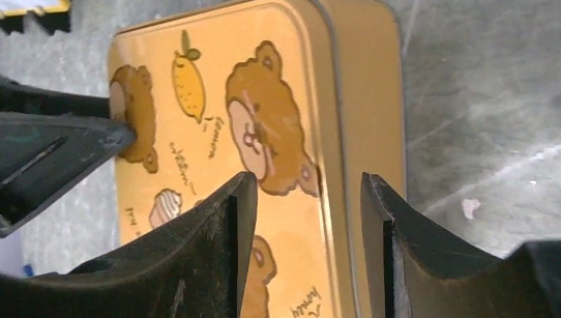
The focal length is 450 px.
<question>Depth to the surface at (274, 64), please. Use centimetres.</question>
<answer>16.6 centimetres</answer>
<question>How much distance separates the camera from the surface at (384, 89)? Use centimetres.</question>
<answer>18.8 centimetres</answer>
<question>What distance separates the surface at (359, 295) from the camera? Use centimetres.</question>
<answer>17.6 centimetres</answer>
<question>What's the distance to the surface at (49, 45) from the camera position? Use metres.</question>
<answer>0.552 metres</answer>
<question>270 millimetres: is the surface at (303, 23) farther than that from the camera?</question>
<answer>no</answer>
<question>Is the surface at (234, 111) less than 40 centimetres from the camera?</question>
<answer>yes</answer>
